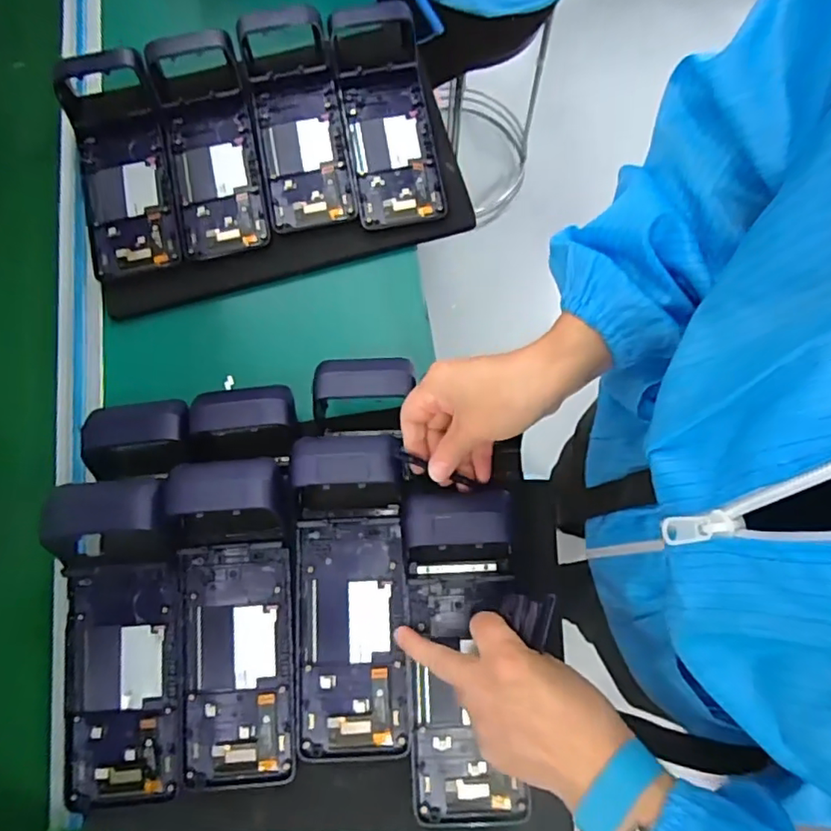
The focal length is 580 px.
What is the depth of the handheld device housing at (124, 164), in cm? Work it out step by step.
Edges: (93, 52), (142, 272)
True size ~ 20.7 cm
Size in pixels = sqrt((142 - 93)**2 + (272 - 52)**2) = 225 px
Distance from the camera = focal length * true size / size in pixels = 580 * 20.7 / 225 = 53.4 cm
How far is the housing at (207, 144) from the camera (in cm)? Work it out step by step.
Edges: (186, 33), (231, 254)
True size ~ 20.8 cm
Size in pixels = sqrt((231 - 186)**2 + (254 - 33)**2) = 226 px
Distance from the camera = focal length * true size / size in pixels = 580 * 20.8 / 226 = 53.4 cm
